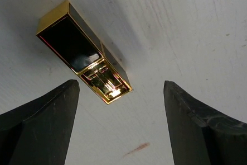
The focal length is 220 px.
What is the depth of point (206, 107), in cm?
9.5
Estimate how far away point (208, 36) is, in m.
0.18
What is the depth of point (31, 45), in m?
0.15
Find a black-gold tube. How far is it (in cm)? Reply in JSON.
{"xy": [83, 51], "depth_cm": 13.5}
